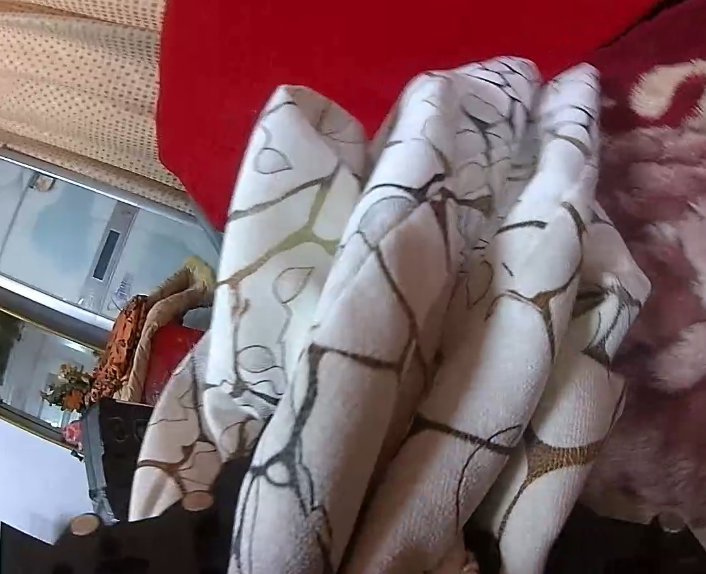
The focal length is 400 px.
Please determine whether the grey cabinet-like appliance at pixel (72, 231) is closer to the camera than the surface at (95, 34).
no
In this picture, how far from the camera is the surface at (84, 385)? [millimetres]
approx. 1469 mm
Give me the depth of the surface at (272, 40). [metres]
approx. 0.441 m
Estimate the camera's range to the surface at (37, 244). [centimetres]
approx. 118.6 cm
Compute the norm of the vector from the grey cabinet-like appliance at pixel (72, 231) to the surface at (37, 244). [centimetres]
approx. 16.4 cm
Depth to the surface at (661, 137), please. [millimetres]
approx. 119 mm
